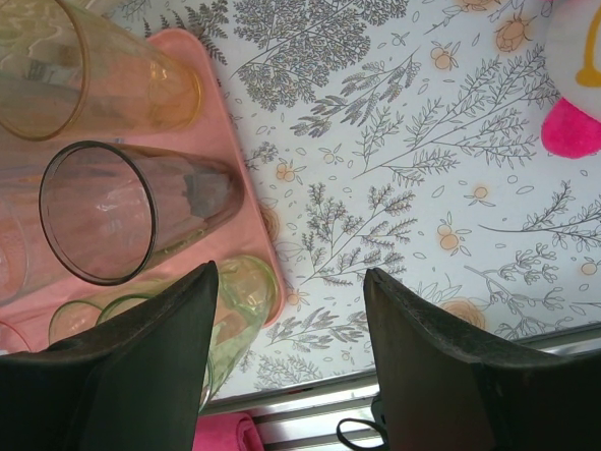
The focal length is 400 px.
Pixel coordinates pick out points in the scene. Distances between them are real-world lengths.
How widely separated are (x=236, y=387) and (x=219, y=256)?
134mm

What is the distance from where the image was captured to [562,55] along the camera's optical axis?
22.4 cm

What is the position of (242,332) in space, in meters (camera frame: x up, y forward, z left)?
(-0.071, 0.264, 0.038)

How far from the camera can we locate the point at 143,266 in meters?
0.22

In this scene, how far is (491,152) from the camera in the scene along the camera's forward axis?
28.5 cm

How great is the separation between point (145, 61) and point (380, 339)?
239 millimetres

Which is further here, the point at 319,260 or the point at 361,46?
the point at 319,260

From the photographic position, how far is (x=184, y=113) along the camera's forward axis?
1.057 ft

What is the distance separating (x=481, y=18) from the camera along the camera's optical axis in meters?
0.27

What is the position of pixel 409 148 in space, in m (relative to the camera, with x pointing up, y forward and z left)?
(0.058, 0.302, -0.082)

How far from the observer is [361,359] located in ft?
1.13

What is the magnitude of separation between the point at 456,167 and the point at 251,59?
0.18m

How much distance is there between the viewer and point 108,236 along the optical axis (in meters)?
0.25

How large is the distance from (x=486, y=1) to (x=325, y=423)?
362mm

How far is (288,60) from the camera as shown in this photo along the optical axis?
0.32 metres

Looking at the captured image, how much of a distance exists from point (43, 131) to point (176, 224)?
92mm

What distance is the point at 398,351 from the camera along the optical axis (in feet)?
0.33

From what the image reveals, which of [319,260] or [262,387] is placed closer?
[319,260]

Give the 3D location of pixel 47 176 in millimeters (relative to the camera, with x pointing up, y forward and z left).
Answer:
(28, 228, 147)

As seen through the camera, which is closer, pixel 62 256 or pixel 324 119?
pixel 62 256

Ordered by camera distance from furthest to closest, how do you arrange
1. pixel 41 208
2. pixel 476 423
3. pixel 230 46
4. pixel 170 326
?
pixel 230 46 → pixel 41 208 → pixel 170 326 → pixel 476 423

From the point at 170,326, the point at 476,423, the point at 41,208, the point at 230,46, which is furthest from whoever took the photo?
the point at 230,46

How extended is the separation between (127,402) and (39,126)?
8.60 inches
